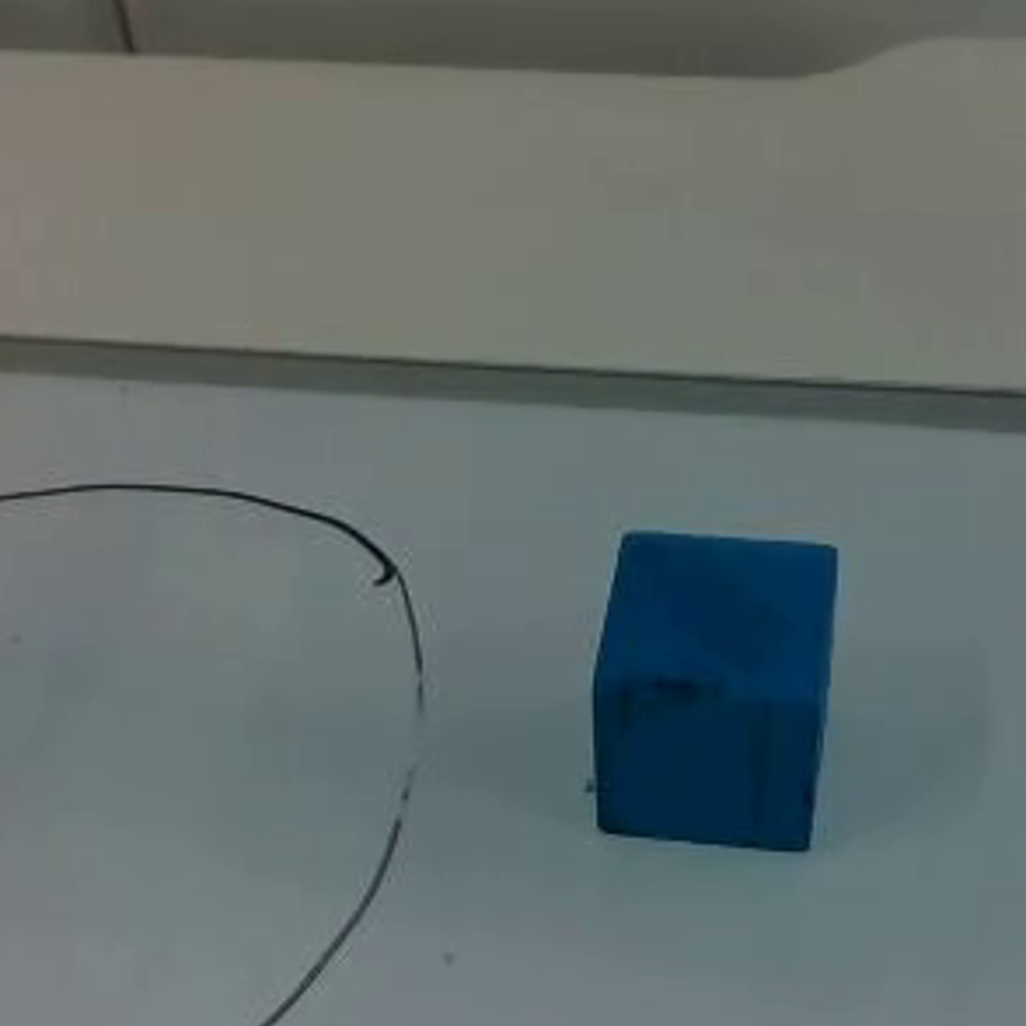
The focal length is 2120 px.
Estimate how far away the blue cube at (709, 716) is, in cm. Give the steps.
Real size ~ 6.7 cm
Edges: (700, 842), (722, 539)
Apparent size = sqrt((722 - 700)**2 + (842 - 539)**2) = 304 px
Depth = focal length * real size / apparent size = 2120 * 6.7 / 304 = 46.7 cm
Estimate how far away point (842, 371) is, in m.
0.599
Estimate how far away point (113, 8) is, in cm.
76.5
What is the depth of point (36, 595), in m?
0.544
